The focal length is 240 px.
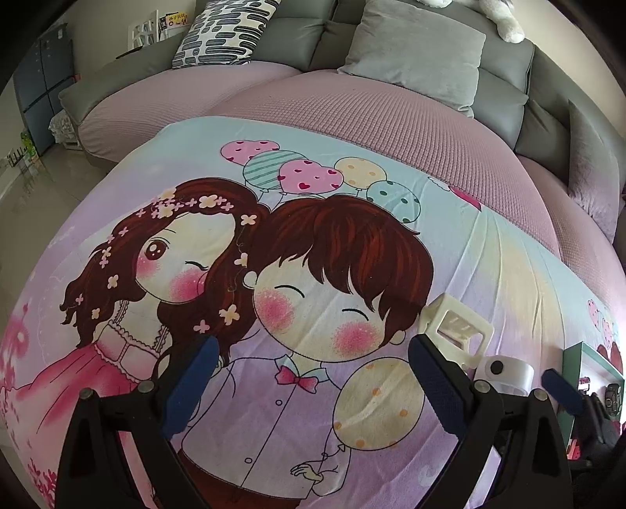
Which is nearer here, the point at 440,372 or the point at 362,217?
the point at 440,372

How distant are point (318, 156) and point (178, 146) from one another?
0.589ft

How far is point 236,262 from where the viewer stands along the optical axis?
0.546 ft

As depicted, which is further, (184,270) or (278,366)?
(184,270)

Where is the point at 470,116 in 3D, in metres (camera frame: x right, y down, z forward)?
(0.450, -0.433, 0.467)

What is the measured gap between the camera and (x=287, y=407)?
0.126 metres

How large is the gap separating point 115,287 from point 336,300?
0.574 feet

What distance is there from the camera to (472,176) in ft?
0.970

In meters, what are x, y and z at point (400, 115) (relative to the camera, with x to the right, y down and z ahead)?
(0.168, -0.291, 0.365)

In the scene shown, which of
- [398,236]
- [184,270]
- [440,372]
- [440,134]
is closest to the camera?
[440,372]

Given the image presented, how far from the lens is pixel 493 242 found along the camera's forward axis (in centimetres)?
21.2

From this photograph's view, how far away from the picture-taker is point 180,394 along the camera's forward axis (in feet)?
0.224

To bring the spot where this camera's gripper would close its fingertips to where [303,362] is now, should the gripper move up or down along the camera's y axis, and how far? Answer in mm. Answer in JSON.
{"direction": "down", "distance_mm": 23}

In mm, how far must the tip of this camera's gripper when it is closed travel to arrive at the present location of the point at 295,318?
24

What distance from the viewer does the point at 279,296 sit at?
0.519 feet

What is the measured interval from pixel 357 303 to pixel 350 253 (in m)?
0.040

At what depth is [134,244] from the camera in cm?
16.4

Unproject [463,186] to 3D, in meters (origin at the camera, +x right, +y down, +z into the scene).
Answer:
(0.217, -0.119, 0.281)

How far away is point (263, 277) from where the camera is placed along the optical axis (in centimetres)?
16.3

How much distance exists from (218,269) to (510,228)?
1.133ft

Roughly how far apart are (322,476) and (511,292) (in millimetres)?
232

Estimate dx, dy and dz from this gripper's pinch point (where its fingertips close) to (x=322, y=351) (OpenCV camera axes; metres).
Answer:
(0.007, 0.016, 0.014)

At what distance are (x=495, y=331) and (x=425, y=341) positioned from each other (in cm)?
12.4

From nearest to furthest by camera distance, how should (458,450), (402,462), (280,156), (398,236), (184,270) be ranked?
(458,450), (402,462), (184,270), (398,236), (280,156)

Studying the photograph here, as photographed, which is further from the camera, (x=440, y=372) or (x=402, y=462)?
(x=402, y=462)

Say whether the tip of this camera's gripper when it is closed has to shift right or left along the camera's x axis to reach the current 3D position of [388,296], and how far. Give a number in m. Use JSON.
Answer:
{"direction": "right", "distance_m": 0.055}

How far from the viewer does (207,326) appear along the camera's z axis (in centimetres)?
14.4
